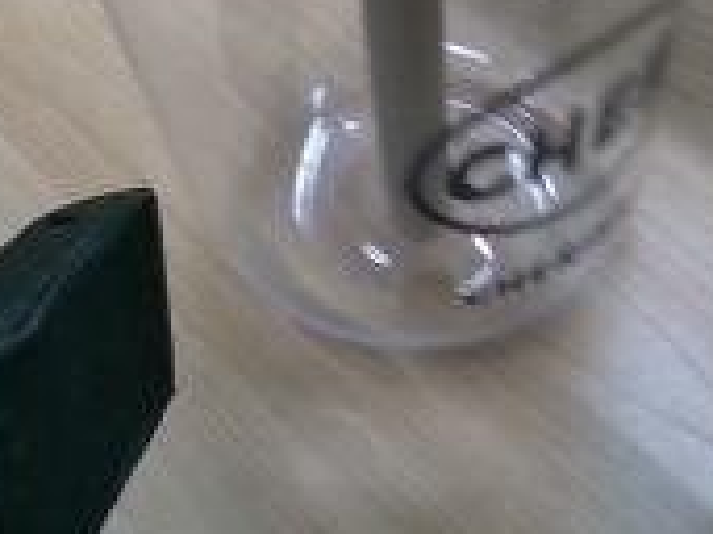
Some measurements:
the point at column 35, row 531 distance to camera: 72 millimeters
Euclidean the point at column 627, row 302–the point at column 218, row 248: 68 millimeters
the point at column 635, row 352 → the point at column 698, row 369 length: 10 millimeters
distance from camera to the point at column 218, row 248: 156 millimeters
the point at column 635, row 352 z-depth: 137 millimeters
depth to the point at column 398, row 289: 135 millimeters
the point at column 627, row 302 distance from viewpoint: 142 millimeters
